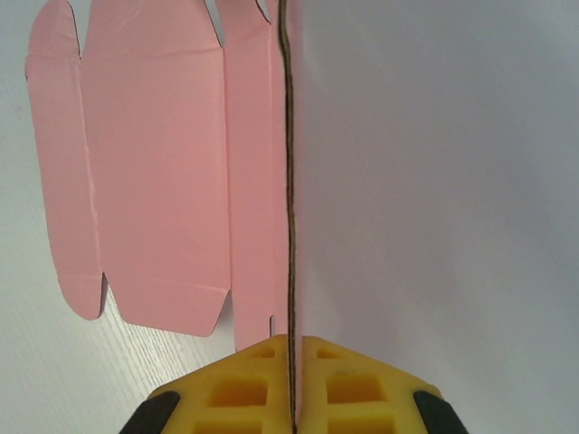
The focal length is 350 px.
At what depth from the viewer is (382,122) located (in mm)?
254

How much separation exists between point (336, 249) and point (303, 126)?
0.300 feet

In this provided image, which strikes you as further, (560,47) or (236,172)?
(560,47)

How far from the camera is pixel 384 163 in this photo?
0.823 ft

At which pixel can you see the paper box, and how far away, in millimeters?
(154, 172), 222 millimeters

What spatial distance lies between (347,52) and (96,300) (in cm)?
25.2

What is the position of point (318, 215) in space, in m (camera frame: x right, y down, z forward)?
(0.020, -0.001, 0.250)

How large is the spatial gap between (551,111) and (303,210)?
188 millimetres

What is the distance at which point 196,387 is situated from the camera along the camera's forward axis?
0.07 metres

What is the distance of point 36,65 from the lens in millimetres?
239

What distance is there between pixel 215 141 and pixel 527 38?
23.5cm

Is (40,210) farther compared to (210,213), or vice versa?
(40,210)

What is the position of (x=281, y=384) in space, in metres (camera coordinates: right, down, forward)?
(-0.002, 0.032, 0.067)

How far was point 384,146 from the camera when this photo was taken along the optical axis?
252 millimetres

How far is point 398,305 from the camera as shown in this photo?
24.1cm

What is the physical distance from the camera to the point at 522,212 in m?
0.24

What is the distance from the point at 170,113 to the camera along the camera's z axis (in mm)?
217
